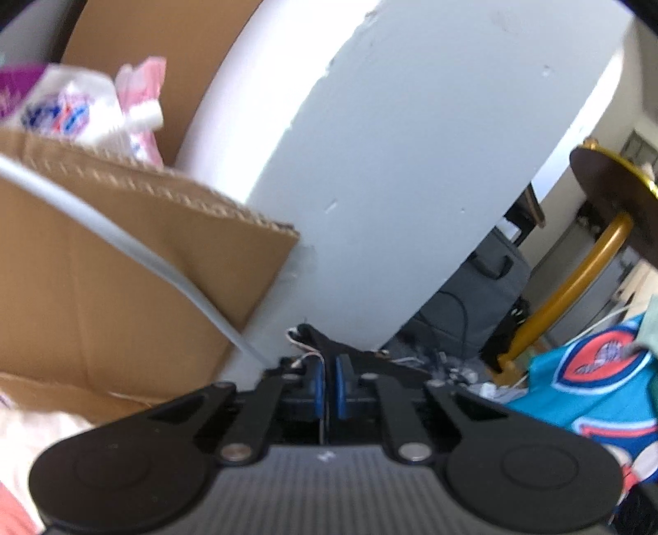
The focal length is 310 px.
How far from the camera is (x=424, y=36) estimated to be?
11.5 cm

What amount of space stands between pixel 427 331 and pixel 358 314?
373mm

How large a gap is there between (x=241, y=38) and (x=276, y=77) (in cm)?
22.6

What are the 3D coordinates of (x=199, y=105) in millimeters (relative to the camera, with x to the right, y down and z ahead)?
(-181, -256, 343)

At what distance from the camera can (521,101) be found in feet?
0.537

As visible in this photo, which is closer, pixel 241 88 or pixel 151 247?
pixel 151 247

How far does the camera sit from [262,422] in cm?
6.8

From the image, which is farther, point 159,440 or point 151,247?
point 151,247

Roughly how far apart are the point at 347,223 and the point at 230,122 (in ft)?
0.396

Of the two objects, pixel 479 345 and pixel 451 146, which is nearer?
pixel 451 146

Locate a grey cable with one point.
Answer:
(123, 247)

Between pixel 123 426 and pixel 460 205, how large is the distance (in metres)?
0.253

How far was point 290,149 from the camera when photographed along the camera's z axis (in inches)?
5.65

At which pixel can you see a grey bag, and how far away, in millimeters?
(482, 296), 597 millimeters

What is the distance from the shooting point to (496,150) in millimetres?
194

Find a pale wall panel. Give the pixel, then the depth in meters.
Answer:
(390,144), 0.162 meters

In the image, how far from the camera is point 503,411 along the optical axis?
69 millimetres

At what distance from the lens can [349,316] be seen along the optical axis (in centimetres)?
27.6

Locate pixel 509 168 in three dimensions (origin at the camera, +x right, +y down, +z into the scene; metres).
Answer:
(0.156, -0.103, 0.213)

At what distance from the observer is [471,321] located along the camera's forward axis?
620mm
